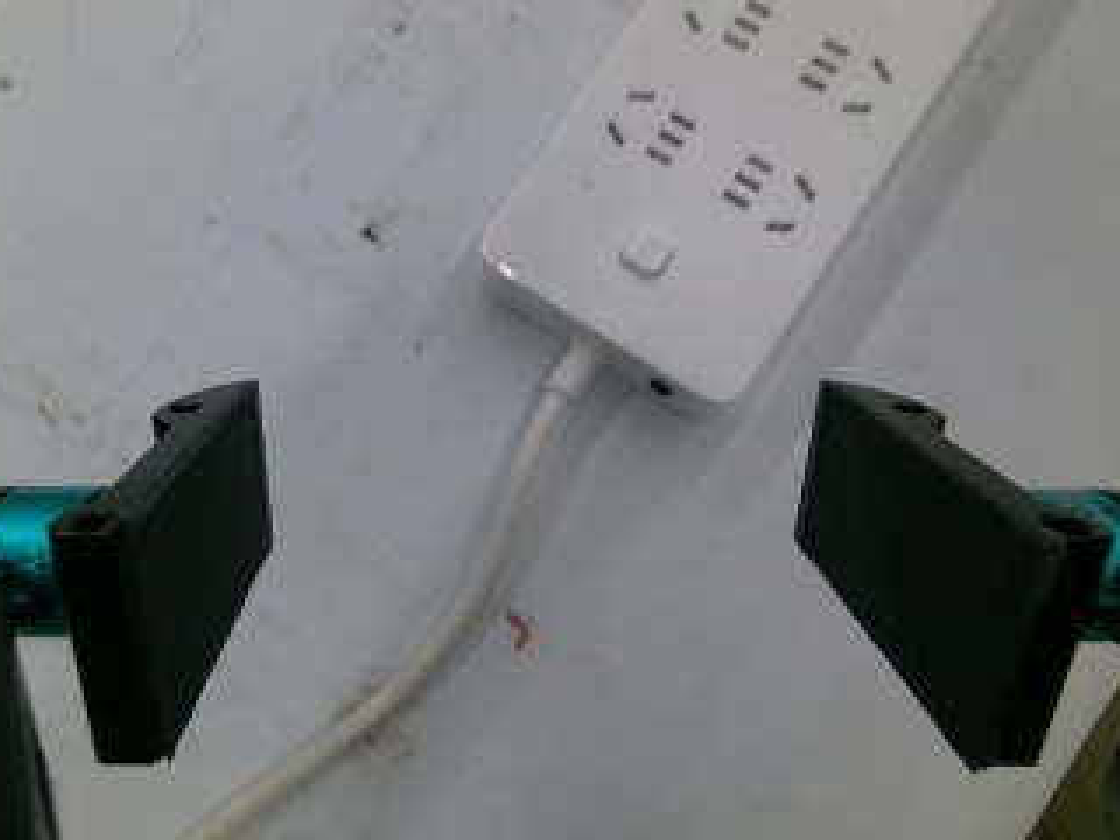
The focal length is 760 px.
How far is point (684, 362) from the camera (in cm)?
20.9
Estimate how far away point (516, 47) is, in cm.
26.0
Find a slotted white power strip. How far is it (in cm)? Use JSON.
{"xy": [673, 222], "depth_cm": 21.5}
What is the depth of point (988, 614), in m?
0.074
